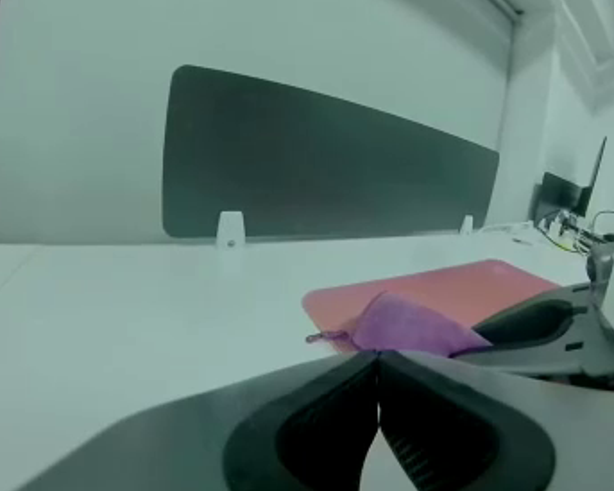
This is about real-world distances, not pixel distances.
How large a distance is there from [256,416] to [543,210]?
4.225 feet

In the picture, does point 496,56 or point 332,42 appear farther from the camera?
point 496,56

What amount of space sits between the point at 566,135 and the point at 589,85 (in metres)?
0.609

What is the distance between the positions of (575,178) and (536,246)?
1.205m

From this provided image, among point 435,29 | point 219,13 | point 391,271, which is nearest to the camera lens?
point 391,271

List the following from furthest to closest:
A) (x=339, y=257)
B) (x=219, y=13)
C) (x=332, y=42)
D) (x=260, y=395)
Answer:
(x=332, y=42) → (x=219, y=13) → (x=339, y=257) → (x=260, y=395)

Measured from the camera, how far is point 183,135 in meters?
0.337

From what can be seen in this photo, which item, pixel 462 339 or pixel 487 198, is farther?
pixel 487 198

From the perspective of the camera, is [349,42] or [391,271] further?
[349,42]

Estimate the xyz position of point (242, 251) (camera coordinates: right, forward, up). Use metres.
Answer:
(-0.097, 0.413, -0.010)

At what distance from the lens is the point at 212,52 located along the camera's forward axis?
1.727 ft

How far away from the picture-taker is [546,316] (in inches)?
5.68

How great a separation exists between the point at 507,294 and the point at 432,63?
812mm

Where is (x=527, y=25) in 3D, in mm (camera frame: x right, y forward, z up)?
(956, 734, 1019)

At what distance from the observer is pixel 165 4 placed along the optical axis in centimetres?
44.8

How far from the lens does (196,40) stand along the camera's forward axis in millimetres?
503

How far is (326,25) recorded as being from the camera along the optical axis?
581mm

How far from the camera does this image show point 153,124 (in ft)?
1.781

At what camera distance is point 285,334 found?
0.246m

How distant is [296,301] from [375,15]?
80.6 cm

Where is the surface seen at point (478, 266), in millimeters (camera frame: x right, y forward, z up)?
(314, 434, -44)

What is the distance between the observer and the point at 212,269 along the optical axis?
1.145ft

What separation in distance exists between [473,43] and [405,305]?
114.3 centimetres
